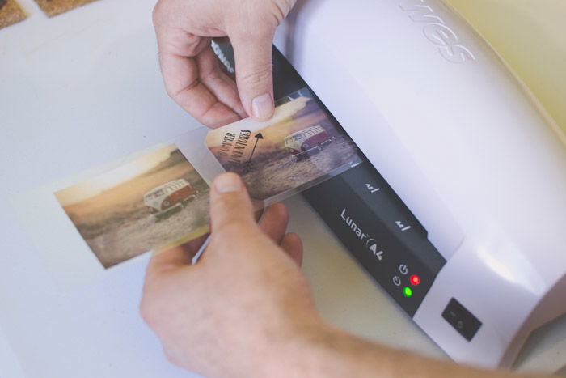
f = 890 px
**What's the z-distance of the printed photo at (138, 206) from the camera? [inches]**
Approximately 22.4 inches.

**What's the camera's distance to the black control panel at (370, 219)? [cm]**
57.3 centimetres from the camera.

